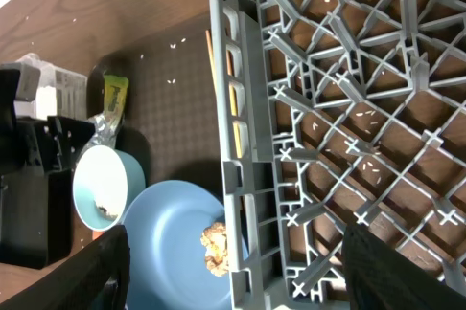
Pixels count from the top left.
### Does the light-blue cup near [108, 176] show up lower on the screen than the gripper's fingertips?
no

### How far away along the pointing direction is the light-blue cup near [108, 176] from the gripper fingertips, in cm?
32.9 centimeters

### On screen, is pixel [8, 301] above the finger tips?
no

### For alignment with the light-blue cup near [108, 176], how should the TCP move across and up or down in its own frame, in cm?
left: 19.9 centimeters, down: 17.9 centimeters

